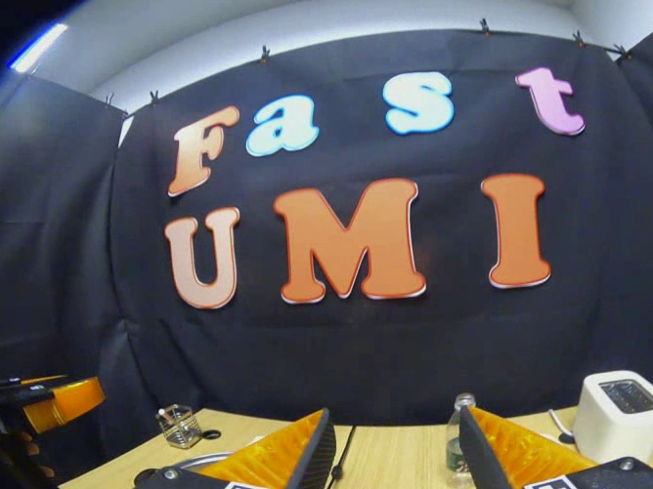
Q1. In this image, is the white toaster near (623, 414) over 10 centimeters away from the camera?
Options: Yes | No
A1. Yes

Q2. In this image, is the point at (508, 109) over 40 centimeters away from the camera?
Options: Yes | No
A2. Yes

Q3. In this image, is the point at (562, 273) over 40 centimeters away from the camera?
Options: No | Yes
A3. Yes

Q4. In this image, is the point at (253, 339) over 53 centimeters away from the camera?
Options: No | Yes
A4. Yes

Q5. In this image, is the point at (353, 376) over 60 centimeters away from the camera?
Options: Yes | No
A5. Yes

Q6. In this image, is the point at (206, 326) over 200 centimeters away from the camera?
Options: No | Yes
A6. No

